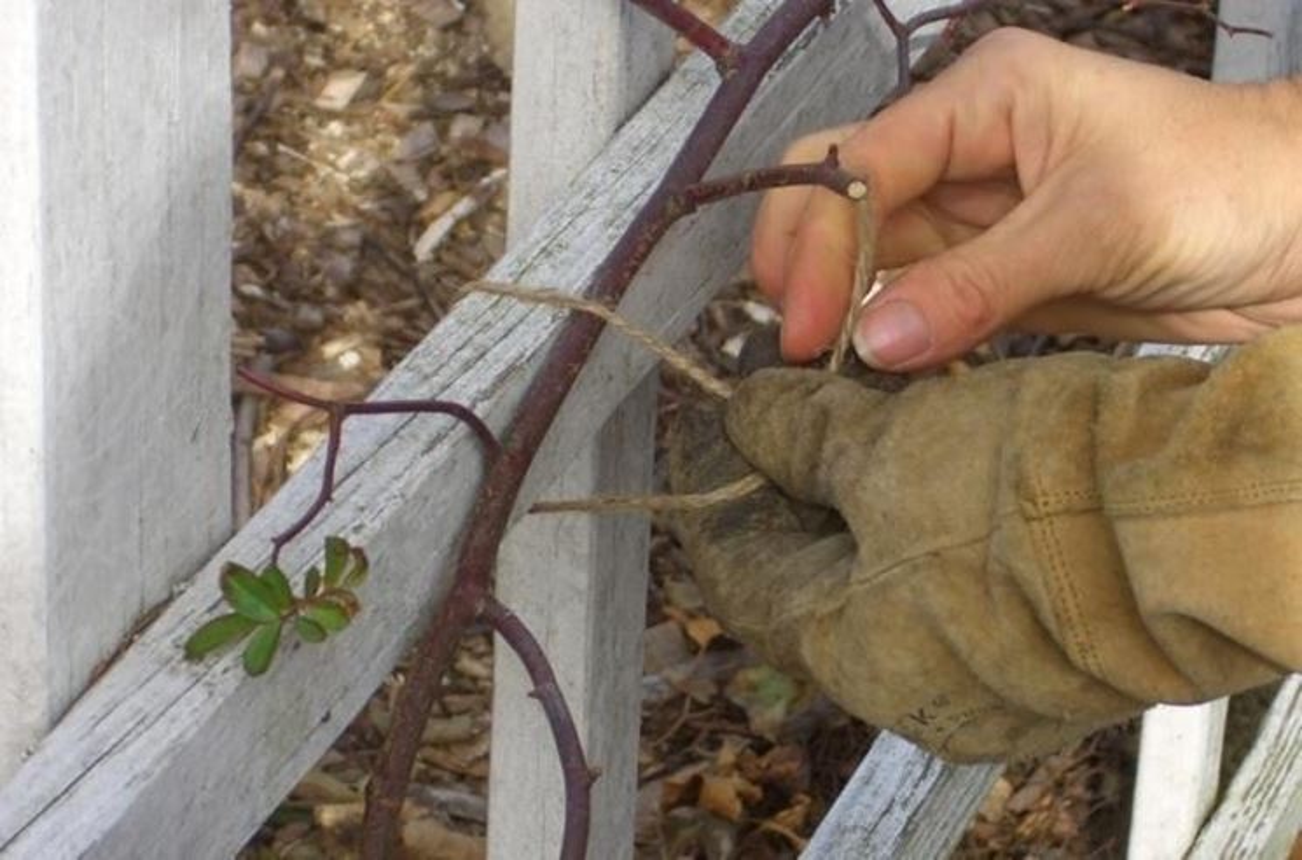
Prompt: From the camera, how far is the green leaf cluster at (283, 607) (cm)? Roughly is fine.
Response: About 107 cm from the camera.

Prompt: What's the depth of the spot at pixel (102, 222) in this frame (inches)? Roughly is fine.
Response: Its depth is about 40 in.

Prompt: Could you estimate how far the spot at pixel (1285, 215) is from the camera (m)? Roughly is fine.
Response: The depth is 1.36 m.

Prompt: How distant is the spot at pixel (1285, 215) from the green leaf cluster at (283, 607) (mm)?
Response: Approximately 457 mm.

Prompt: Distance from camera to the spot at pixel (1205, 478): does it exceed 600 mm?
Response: Yes.

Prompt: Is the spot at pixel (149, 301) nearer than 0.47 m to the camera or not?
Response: No.

